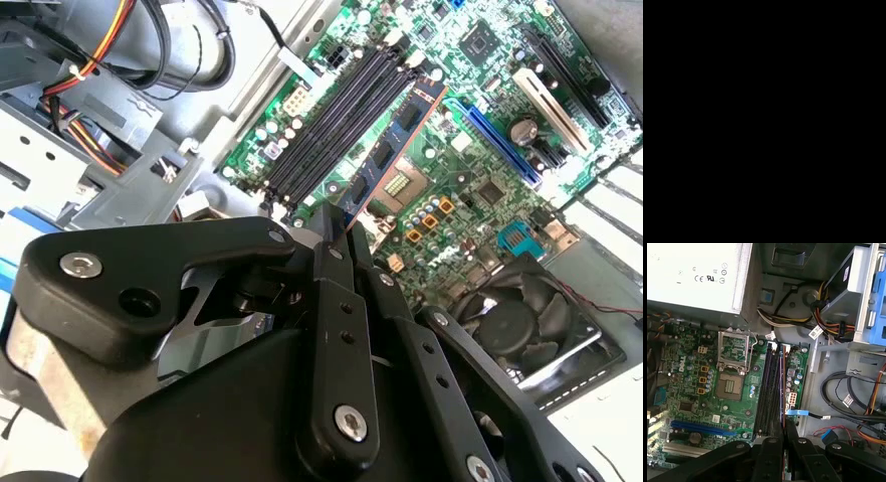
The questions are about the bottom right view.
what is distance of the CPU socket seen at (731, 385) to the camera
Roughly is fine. about 329 mm
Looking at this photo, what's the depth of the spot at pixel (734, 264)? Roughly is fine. about 183 mm
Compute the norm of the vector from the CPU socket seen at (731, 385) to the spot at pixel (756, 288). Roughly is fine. about 156 mm
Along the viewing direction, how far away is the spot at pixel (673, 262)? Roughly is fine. about 184 mm
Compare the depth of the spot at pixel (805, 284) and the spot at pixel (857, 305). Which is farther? the spot at pixel (805, 284)
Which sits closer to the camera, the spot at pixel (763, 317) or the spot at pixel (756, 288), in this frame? the spot at pixel (756, 288)
